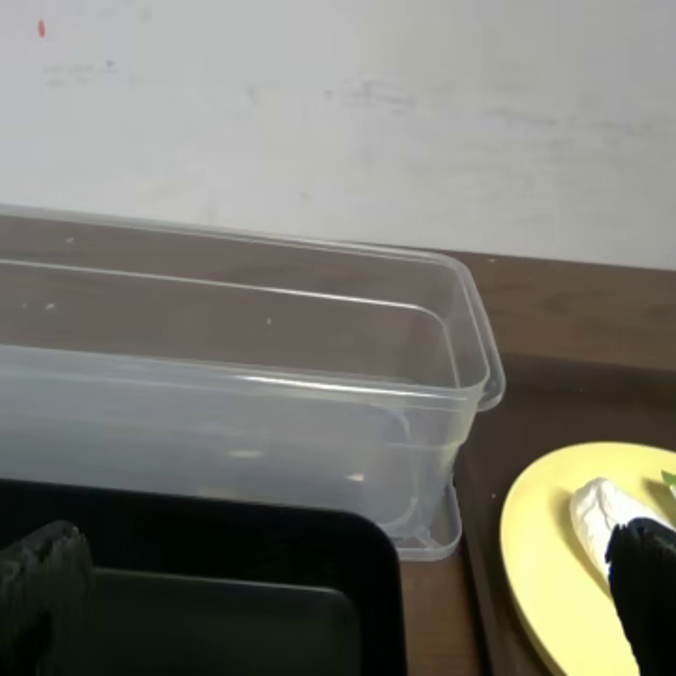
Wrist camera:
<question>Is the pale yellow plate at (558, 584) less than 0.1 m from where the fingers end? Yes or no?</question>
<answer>No.</answer>
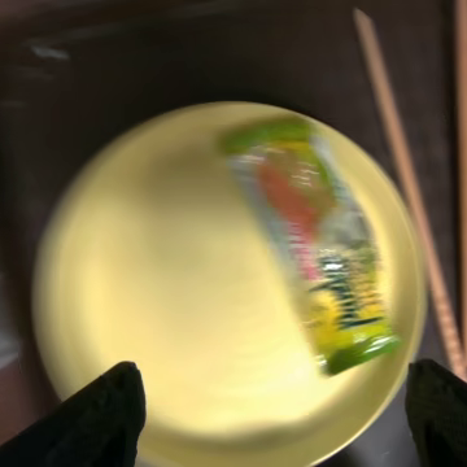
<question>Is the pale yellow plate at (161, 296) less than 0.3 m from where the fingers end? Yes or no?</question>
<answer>Yes.</answer>
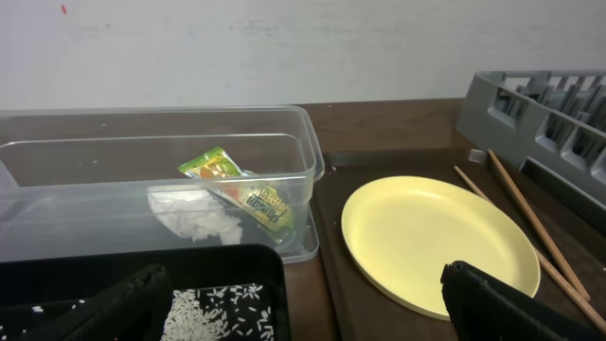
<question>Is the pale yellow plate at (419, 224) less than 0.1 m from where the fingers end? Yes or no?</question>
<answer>No.</answer>
